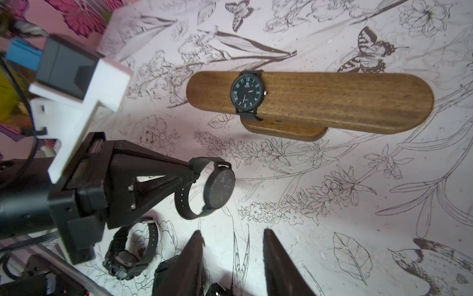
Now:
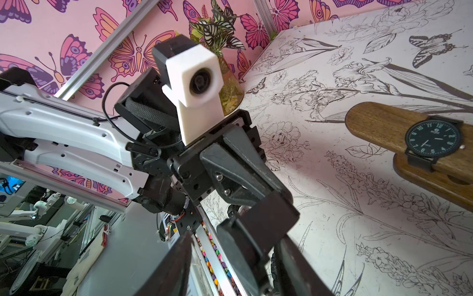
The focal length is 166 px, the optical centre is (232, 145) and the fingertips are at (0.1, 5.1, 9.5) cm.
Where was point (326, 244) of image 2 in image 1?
[217, 226]
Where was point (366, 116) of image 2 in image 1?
[200, 87]
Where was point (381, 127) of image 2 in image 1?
[214, 94]
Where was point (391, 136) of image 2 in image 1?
[224, 101]
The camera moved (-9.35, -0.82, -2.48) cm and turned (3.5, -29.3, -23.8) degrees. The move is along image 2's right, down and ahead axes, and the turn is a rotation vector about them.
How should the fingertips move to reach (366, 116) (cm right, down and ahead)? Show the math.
In image 1: (200, 87)
Lens distortion: small
Without the rotation = (200, 87) rotated by (-3.5, 29.3, 23.8) degrees = (311, 104)
Parallax in x = 311 - 366 = -55 px
Pixels from centre = 311 - 232 = 79 px
Depth = (focal length · move right - pixels from centre · move ahead) / parallax = (166 · (-9.35) - 79 · (-2.48)) / (-55) = (-1552.1 - (-195.92)) / (-55) = -1356.18 / (-55) = 24.7 cm
Right of the camera ≈ 20.0 cm
Down from the camera ≈ -4.0 cm
Offset = (right, down, depth) - fingertips = (20.0, -4.0, 24.7) - (0.1, 5.1, 9.5) = (19.9, -9.1, 15.2) cm
Would the fingertips close on that exact spot? no
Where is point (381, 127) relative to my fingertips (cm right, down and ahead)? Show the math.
In image 1: (214, 94)
Lens distortion: small
Without the rotation = (214, 94) rotated by (-3.5, 29.3, 23.8) degrees = (323, 115)
Parallax in x = 323 - 381 = -58 px
Pixels from centre = 323 - 232 = 91 px
Depth = (focal length · move right - pixels from centre · move ahead) / parallax = (166 · (-9.35) - 91 · (-2.48)) / (-58) = (-1552.1 - (-225.68)) / (-58) = -1326.42 / (-58) = 22.9 cm
Right of the camera ≈ 20.6 cm
Down from the camera ≈ -2.2 cm
Offset = (right, down, depth) - fingertips = (20.6, -2.2, 22.9) - (0.1, 5.1, 9.5) = (20.5, -7.3, 13.4) cm
Would the fingertips close on that exact spot? no
